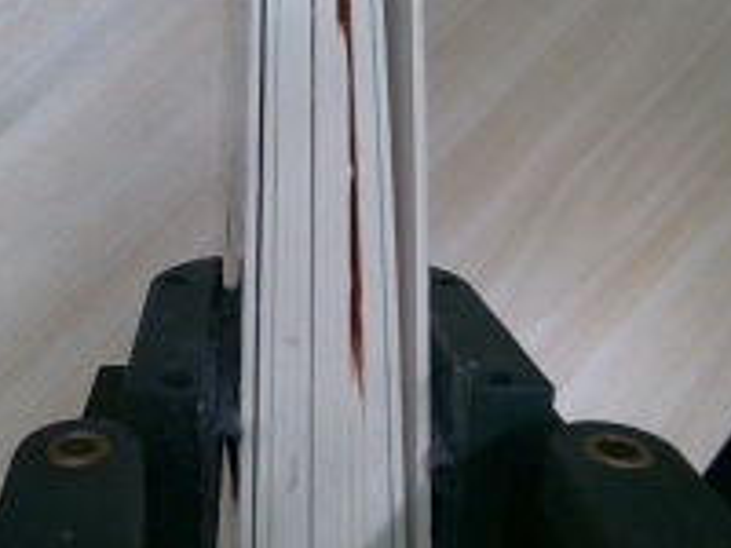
Tell me: the spot at pixel (338, 465) or the spot at pixel (458, 5), which is nearer the camera?

The spot at pixel (338, 465).

Could you estimate how far the spot at pixel (710, 137) is from the camera?

Approximately 25.4cm.

How far from the camera would you say the spot at pixel (652, 389) is?

Approximately 22.7cm.

How much farther off is the spot at pixel (685, 443) than the spot at pixel (1, 253)?

Approximately 3.8cm.

